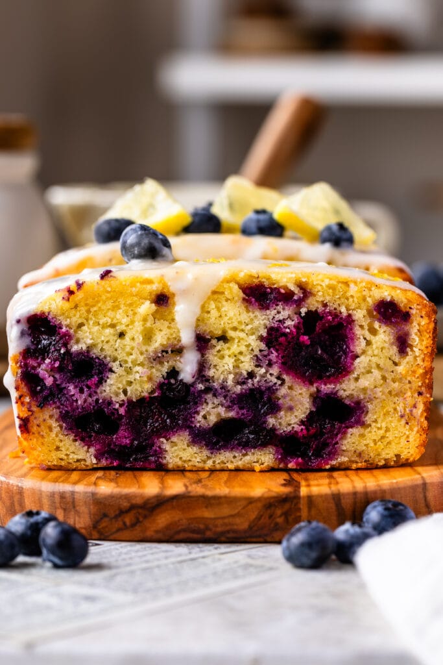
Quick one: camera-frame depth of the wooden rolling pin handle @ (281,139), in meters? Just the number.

0.549

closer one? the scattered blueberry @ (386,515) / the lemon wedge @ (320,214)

scattered blueberry

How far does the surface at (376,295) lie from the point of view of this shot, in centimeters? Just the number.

38.8

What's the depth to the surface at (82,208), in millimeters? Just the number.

566

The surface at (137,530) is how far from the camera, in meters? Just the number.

0.368

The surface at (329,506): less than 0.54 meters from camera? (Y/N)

Y

